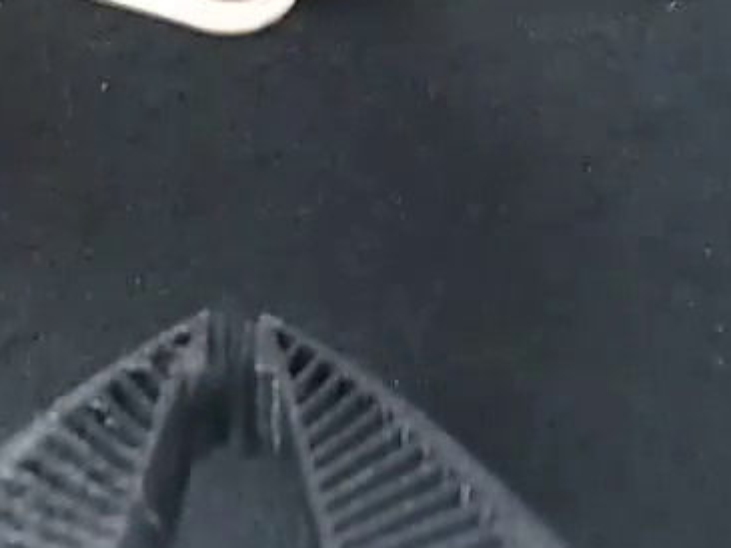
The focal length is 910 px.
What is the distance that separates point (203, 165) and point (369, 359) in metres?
0.062

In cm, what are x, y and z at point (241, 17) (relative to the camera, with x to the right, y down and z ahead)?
(-3.2, -6.8, 23.3)

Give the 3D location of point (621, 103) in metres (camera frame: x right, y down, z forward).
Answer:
(0.064, -0.043, 0.232)

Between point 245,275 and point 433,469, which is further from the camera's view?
point 245,275

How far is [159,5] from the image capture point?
0.231 m

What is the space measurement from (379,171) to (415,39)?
41 mm

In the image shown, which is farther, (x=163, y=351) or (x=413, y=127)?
(x=413, y=127)

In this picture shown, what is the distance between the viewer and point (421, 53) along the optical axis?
23.6cm

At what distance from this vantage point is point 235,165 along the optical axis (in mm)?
217

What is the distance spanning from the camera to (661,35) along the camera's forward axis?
24.2cm

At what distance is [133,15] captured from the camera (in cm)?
23.1

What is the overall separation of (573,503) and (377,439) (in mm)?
101

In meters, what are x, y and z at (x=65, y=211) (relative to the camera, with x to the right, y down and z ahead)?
(-0.070, -0.015, 0.208)

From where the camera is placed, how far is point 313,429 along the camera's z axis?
110mm

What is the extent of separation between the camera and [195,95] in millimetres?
224

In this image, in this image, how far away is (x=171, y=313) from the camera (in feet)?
0.661

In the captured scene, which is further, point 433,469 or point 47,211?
point 47,211

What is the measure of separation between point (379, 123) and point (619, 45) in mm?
67

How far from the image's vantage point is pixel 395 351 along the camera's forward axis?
0.669ft

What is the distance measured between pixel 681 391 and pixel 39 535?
0.508 ft

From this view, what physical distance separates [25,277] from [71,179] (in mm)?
26
